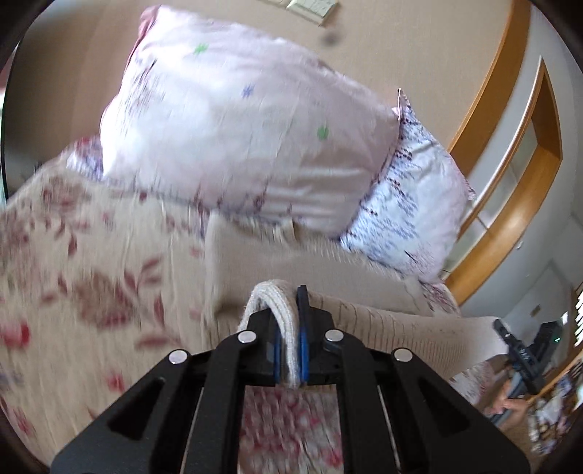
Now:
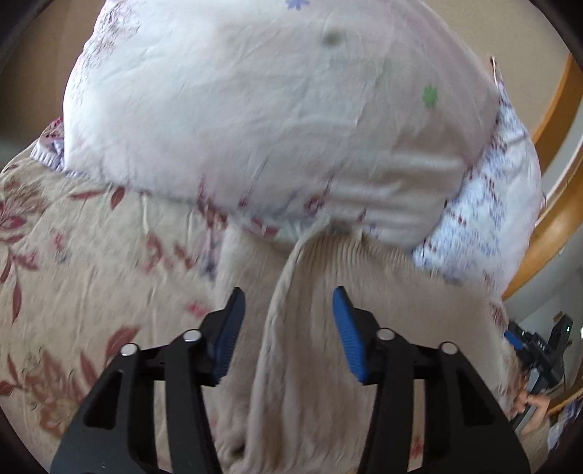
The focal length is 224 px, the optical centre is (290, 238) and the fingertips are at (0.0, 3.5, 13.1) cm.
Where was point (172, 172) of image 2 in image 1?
[182, 183]
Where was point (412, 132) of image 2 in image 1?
[312, 155]
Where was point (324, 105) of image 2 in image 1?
[260, 147]
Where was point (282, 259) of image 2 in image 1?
[243, 234]
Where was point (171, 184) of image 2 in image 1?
[180, 190]
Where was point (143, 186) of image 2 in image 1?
[160, 191]
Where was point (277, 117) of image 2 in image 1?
[237, 155]
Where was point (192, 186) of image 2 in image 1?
[192, 191]
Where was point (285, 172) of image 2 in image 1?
[241, 183]
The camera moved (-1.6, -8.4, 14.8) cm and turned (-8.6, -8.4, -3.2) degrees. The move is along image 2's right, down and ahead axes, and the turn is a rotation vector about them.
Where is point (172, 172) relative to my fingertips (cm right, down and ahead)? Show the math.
In image 1: (182, 183)
Lens distortion: too large to triangulate
Depth by eye ≈ 16.1 cm
Right of the camera ≈ -9.7 cm
Down from the camera ≈ -5.4 cm
From the fingertips = (right, down, depth) - fingertips = (-9.7, -5.4, 16.1) - (0.0, 3.5, 13.1) = (-9.7, -8.9, 3.0) cm
Between the fingers? no
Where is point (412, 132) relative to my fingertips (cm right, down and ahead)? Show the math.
In image 1: (312, 155)
Lens distortion: too large to triangulate
Depth by eye ≈ 16.2 cm
Right of the camera ≈ 10.9 cm
Down from the camera ≈ -9.4 cm
From the fingertips = (right, down, depth) - fingertips = (10.9, -9.4, 16.2) - (0.0, 3.5, 13.1) = (10.9, -12.9, 3.1) cm
Between the fingers? no
